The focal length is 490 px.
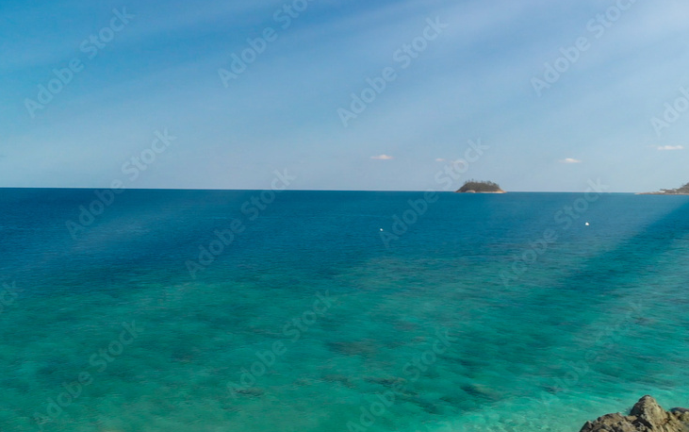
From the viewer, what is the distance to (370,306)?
3929cm

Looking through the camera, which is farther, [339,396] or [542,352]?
[542,352]

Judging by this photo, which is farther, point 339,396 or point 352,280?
point 352,280

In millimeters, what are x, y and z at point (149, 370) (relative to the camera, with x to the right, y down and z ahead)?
(-10154, 8022, 25350)

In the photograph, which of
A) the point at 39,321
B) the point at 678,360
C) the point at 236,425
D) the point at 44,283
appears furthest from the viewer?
the point at 44,283

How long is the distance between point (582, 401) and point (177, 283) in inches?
1440

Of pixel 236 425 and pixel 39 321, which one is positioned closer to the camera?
pixel 236 425

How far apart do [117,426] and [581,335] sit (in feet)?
90.6

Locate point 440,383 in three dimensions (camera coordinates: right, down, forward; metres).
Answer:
(4.65, 8.17, 24.33)

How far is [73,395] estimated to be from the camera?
72.1ft

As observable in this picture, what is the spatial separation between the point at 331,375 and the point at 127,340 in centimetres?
1351

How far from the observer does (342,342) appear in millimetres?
30324

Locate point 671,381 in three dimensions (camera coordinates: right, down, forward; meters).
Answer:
(15.62, 7.93, 24.30)

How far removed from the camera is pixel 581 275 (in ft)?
177

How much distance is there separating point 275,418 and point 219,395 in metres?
3.56

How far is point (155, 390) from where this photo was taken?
22820 mm

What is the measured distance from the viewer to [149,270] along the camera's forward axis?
175ft

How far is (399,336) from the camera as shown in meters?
31.6

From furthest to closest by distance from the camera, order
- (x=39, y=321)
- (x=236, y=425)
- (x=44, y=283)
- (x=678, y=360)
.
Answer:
(x=44, y=283) > (x=39, y=321) > (x=678, y=360) > (x=236, y=425)

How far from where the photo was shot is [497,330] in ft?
109

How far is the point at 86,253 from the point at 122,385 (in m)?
48.5

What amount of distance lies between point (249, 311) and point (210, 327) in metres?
4.57

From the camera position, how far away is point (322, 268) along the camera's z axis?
56293 millimetres
